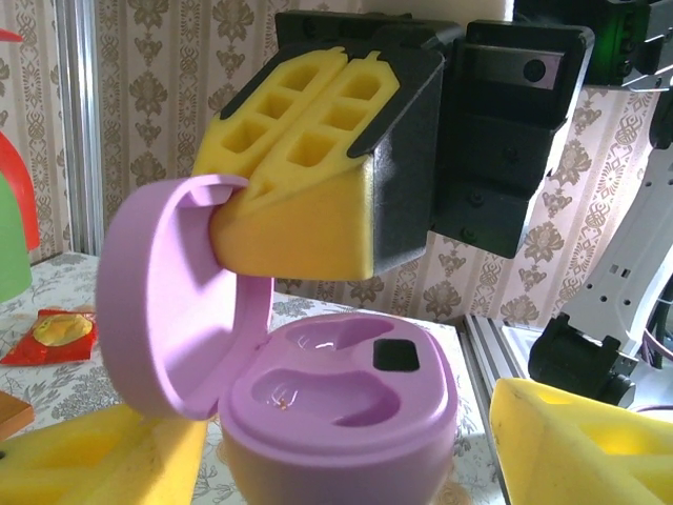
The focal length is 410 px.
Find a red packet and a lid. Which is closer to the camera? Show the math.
Red packet: pixel (61, 337), depth: about 48.0 cm
Lid: pixel (183, 323), depth: about 7.5 cm
Depths: 7.5 < 48.0
Answer: lid
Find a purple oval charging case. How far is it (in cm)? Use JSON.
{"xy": [334, 405], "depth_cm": 6.7}
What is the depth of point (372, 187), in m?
0.089
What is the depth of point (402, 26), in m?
0.114
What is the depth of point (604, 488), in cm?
5.5
